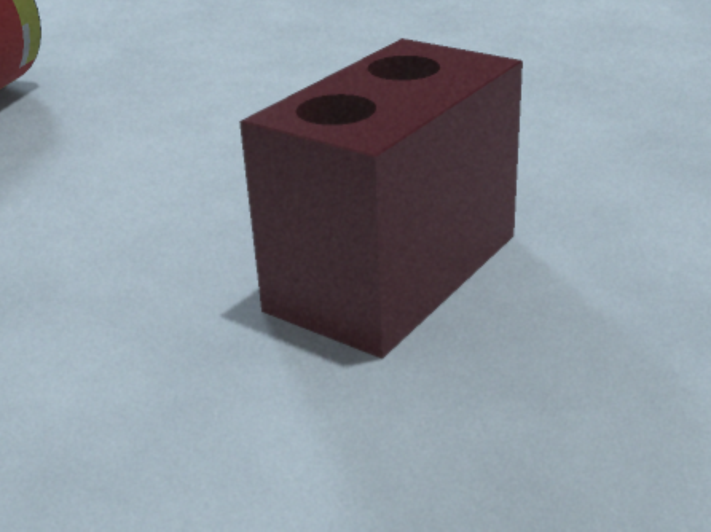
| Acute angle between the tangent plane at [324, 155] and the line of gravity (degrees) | 0° |
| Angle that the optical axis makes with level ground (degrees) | 32° |
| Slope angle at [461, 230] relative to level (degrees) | 90° |
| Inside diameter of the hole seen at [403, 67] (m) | 0.022 m |
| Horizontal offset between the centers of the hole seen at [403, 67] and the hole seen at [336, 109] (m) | 0.037 m |
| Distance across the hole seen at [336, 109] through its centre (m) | 0.022 m |
